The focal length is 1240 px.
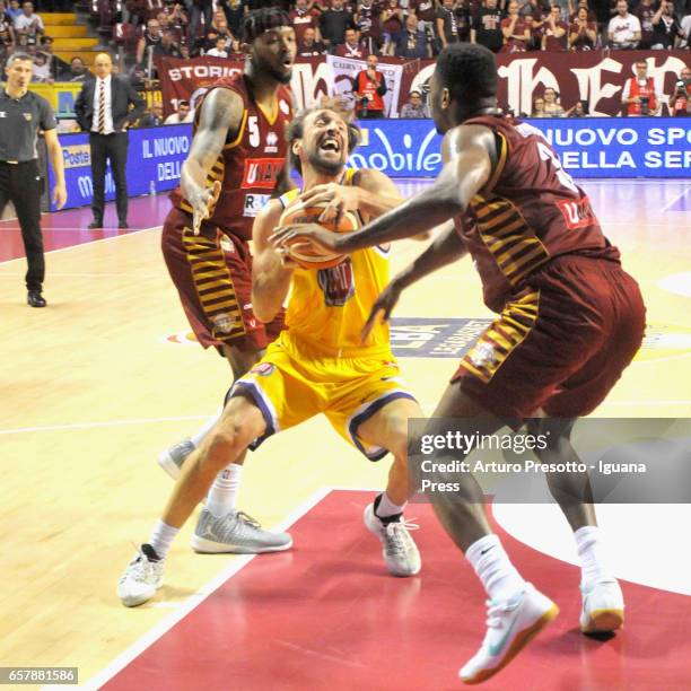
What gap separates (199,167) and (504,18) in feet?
61.8

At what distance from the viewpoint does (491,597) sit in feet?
12.0

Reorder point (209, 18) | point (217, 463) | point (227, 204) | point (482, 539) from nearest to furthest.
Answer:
point (482, 539) < point (217, 463) < point (227, 204) < point (209, 18)

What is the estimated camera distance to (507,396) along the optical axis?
3.87 m

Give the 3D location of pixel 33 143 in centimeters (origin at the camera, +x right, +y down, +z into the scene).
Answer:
(-269, -174, 1070)

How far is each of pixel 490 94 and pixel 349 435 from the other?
1.39 metres

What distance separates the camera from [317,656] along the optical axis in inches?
155

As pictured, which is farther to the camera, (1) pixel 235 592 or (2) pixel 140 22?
(2) pixel 140 22

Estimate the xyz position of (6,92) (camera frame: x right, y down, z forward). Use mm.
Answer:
(-2947, -2201, 10781)

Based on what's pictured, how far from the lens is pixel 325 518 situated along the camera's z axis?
532 cm

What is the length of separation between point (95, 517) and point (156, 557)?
0.98 m

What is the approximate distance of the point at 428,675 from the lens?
3795 millimetres

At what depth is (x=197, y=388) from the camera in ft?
25.5

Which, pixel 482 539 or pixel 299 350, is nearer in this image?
pixel 482 539

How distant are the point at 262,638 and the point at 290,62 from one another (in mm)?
2666

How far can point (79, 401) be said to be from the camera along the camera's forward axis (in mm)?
7520

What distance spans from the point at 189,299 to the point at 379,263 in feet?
4.00

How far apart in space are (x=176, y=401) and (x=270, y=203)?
303 cm

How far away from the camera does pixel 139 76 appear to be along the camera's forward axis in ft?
76.3

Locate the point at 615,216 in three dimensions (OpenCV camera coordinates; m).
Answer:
(3.40, -1.63, 15.61)

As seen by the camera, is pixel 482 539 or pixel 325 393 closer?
pixel 482 539

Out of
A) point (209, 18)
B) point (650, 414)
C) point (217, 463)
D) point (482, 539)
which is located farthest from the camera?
point (209, 18)

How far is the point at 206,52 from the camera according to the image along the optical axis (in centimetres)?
2367
